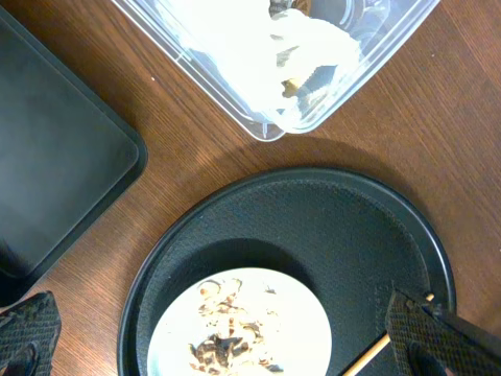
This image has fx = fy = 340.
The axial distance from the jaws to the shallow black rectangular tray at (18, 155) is 20.2 centimetres.
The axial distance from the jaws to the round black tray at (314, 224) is 22.7 centimetres.
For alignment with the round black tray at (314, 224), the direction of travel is right.
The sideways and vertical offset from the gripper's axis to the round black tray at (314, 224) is 9.0 centimetres right and 11.3 centimetres down.
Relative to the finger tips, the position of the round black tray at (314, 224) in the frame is higher.
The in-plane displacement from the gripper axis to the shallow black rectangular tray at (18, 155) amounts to 18.0 centimetres left and 2.9 centimetres down.
